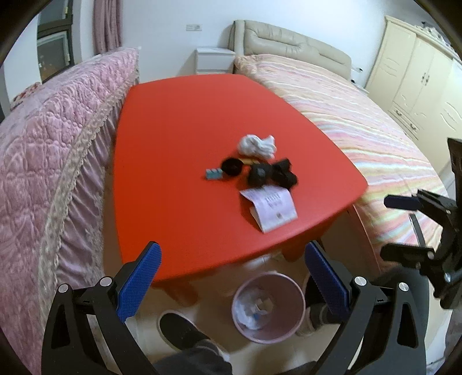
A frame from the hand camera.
1. Let me know the depth of the black round lid at [231, 166].
About 0.285 meters
2. Work out how far the white nightstand at [214, 59] is from the camera's viewpoint.
About 1.272 meters
3. Edge to edge, how wide is the crumpled white tissue at [256, 146]?
About 0.039 meters
4. the pale pink paper packet at [271, 208] or the red table at [173, 144] nearer to camera
The pale pink paper packet
5. Pick the farther one: the pink waste bin at [268, 307] or the striped bed at [346, 115].
The striped bed
